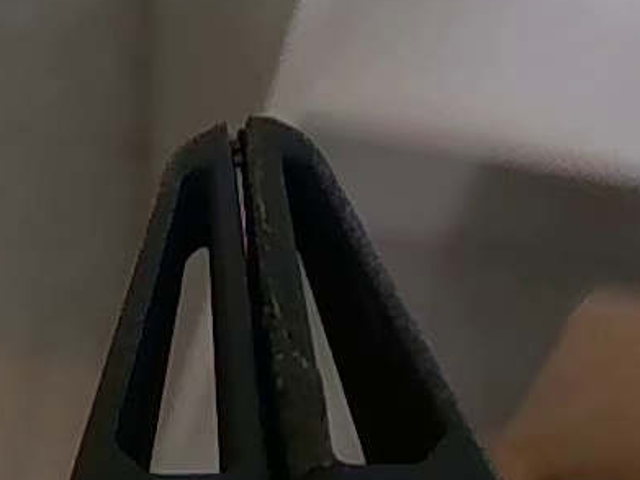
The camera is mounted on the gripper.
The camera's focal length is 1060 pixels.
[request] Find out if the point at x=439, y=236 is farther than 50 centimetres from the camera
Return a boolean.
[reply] true
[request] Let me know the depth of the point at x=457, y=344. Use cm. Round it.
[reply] The point at x=457, y=344 is at a depth of 98 centimetres.
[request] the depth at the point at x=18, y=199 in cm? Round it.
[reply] Along the camera's viewing axis, the point at x=18, y=199 is 114 centimetres out.
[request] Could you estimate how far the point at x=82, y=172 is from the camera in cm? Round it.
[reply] From the lens, the point at x=82, y=172 is about 121 centimetres away.
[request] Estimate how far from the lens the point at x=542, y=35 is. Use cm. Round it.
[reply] The point at x=542, y=35 has a depth from the camera of 72 centimetres.
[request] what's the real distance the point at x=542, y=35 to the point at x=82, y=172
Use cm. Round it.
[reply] The point at x=542, y=35 and the point at x=82, y=172 sit about 65 centimetres from each other.
